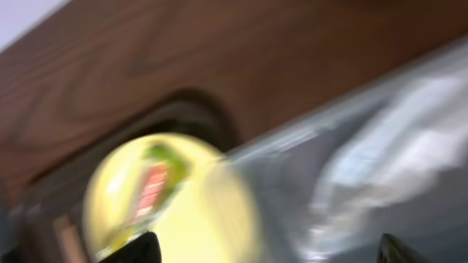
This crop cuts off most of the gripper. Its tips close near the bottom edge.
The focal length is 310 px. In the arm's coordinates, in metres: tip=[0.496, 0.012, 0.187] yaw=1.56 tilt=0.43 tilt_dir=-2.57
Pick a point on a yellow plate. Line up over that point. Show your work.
Yellow plate: at (205, 227)
Spot straight below the gripper: (317, 171)
Error right in the image ≈ -0.111 m
Error up in the image ≈ -0.062 m
Image right, in the arm's axes = (cos(yaw), sin(yaw)) = (cos(1.56), sin(1.56)) = (0.011, 1.000)
Image up, in the arm's axes = (-sin(yaw), cos(yaw)) = (-1.000, 0.011)
Move = error right * image right + error up * image up = -0.111 * (0.011, 1.000) + (-0.062) * (-1.000, 0.011) = (0.061, -0.112) m
Goal = tip + move = (0.496, 0.012) + (0.061, -0.112) = (0.557, -0.100) m
Length of the move = sqrt(0.061^2 + (-0.112)^2) = 0.128 m
Lined up before moving (within 0.02 m)? 0.128 >= 0.02, so no
